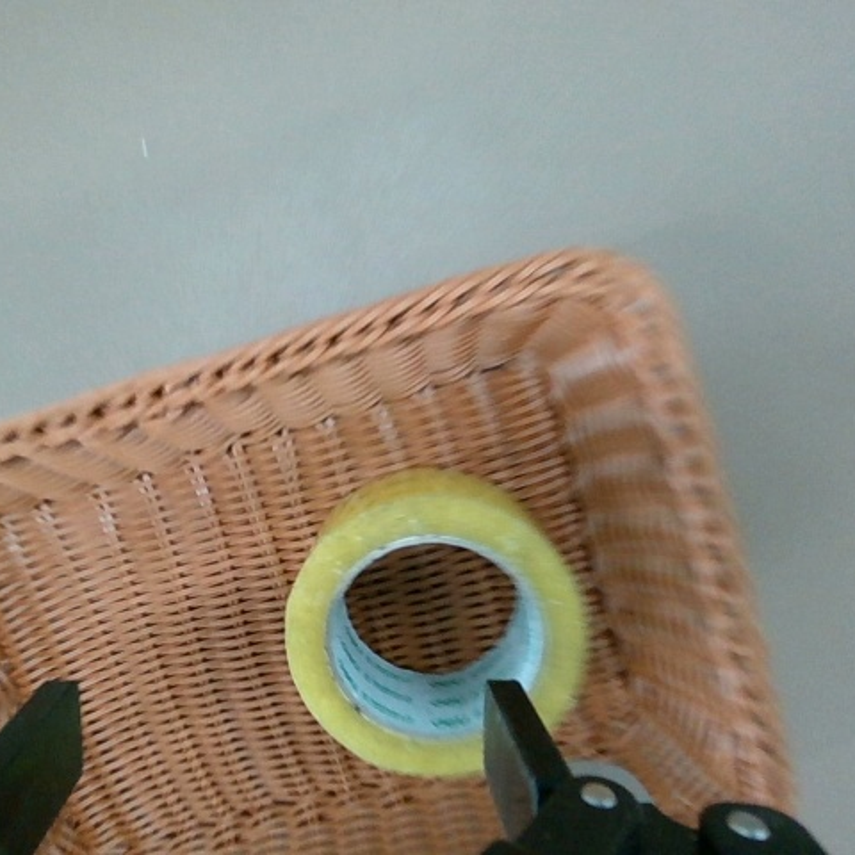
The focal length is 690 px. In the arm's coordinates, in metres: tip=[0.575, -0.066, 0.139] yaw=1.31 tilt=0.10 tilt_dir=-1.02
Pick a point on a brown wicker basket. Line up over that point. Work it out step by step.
Brown wicker basket: pixel (114, 538)
Spot straight below the gripper: (316, 565)
Gap right in the picture ≈ -0.097 m
Gap up in the picture ≈ -0.006 m (measured parallel to the ground, though from here the point appears above the landing spot)
Picture right, in the arm's axes = (cos(yaw), sin(yaw)) = (cos(1.31), sin(1.31)) = (0.258, 0.966)
Picture up, in the arm's axes = (-sin(yaw), cos(yaw)) = (-0.966, 0.258)
Move = gap right · picture right + gap up · picture up = -0.097 · (0.258, 0.966) + (-0.006) · (-0.966, 0.258) = (-0.019, -0.095) m
New position = tip + move = (0.575, -0.066) + (-0.019, -0.095) = (0.556, -0.161) m
Distance to move = √((-0.019)² + (-0.095)²) = 0.097 m
Lined up before moving (within 0.02 m)? 0.097 ≥ 0.02, so no
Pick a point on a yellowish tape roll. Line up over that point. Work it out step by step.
Yellowish tape roll: pixel (412, 722)
Spot straight below the gripper: (316, 565)
Gap right in the picture ≈ 0.035 m
Gap up in the picture ≈ -0.068 m
Picture right, in the arm's axes = (cos(yaw), sin(yaw)) = (cos(1.31), sin(1.31)) = (0.258, 0.966)
Picture up, in the arm's axes = (-sin(yaw), cos(yaw)) = (-0.966, 0.258)
Move = gap right · picture right + gap up · picture up = 0.035 · (0.258, 0.966) + (-0.068) · (-0.966, 0.258) = (0.075, 0.016) m
New position = tip + move = (0.575, -0.066) + (0.075, 0.016) = (0.650, -0.050) m
Distance to move = √(0.075² + 0.016²) = 0.077 m
Lined up before moving (within 0.02 m)? 0.077 ≥ 0.02, so no
